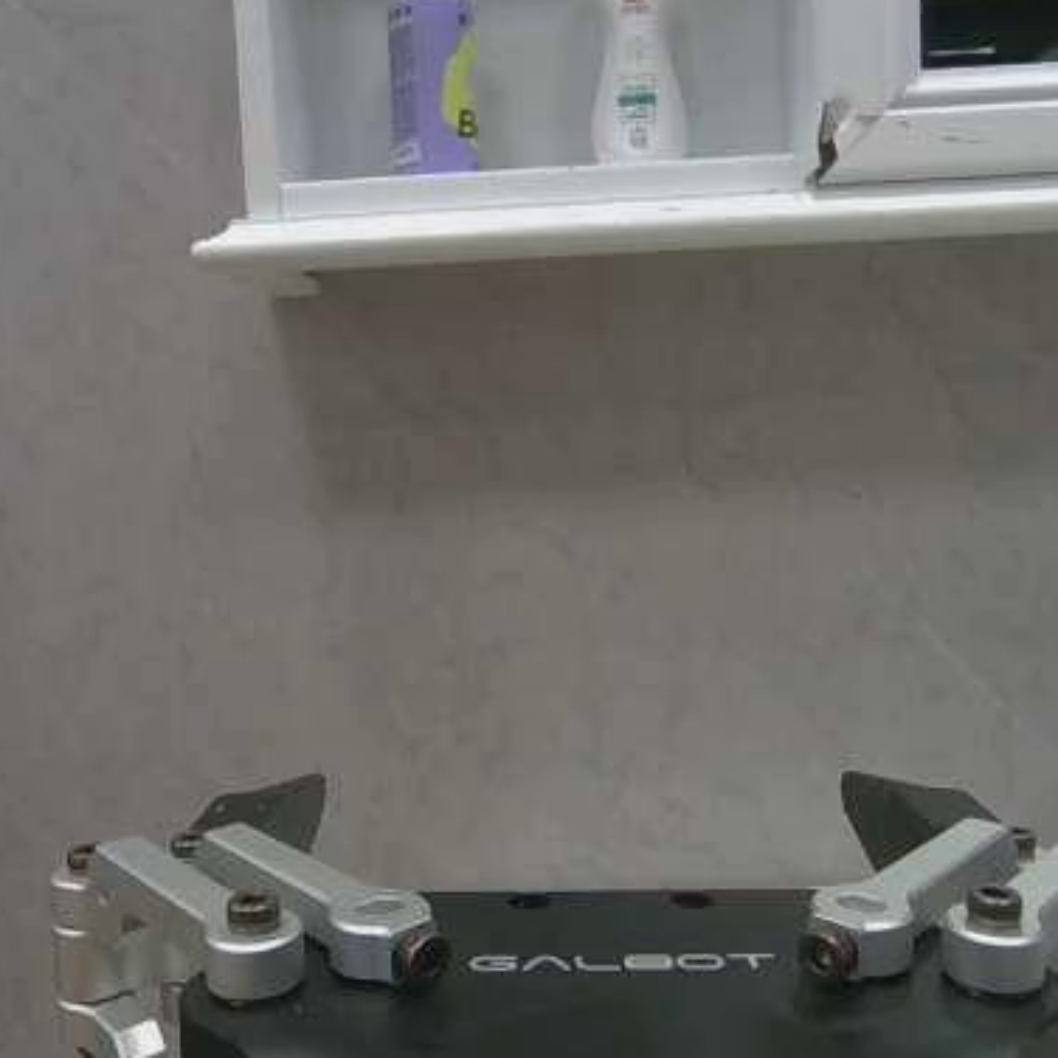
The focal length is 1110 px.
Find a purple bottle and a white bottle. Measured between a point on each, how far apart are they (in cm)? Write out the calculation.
Purple bottle: pixel (431, 18), depth ≈ 55.3 cm
White bottle: pixel (640, 116), depth ≈ 56.2 cm
Difference across the image ≈ 11.5 cm
Depth difference = 56.2 - 55.3 = 0.9 cm
Total distance = √(difference across the image² + depth difference²) = √(11.5² + 0.9²) = 11.5 cm
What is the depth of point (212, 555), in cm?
67.1
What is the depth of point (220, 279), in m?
0.63
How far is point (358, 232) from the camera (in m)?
0.52
